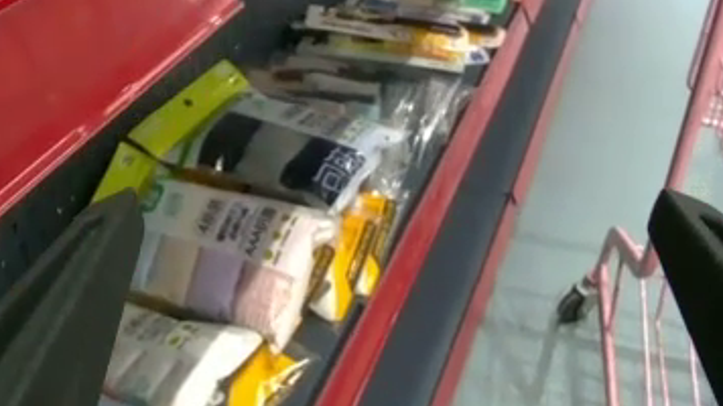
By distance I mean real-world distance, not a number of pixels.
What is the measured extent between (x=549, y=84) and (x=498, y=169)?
1.092 ft

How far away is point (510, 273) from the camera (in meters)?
1.32

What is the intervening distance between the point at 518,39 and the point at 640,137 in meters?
0.75

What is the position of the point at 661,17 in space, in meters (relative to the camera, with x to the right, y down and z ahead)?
(0.898, -0.554, 2.063)

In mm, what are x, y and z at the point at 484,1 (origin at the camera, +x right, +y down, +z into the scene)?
(192, -314, 1078)

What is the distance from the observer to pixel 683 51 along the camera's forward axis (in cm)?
192.0

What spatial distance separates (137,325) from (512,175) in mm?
922

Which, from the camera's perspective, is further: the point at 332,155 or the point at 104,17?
the point at 332,155

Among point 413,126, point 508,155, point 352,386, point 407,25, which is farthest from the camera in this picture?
point 508,155

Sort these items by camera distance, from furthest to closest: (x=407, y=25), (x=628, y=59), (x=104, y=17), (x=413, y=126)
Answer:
(x=628, y=59) → (x=407, y=25) → (x=413, y=126) → (x=104, y=17)

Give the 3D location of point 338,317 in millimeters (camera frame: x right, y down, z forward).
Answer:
(-21, 104, 600)

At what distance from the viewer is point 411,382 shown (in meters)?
0.99

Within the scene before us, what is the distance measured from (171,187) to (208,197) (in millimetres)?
41

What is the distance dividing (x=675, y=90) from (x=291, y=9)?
4.052ft

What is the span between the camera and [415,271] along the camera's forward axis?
0.69 m

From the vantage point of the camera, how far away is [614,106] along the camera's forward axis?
1734 mm

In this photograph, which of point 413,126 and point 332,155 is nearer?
point 332,155

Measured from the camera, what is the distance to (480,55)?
0.97 m

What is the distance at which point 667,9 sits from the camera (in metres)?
2.09

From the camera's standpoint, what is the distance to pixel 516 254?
4.455ft

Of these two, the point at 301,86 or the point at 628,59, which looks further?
the point at 628,59

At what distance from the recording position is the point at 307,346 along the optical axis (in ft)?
1.90

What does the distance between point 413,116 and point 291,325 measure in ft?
1.05
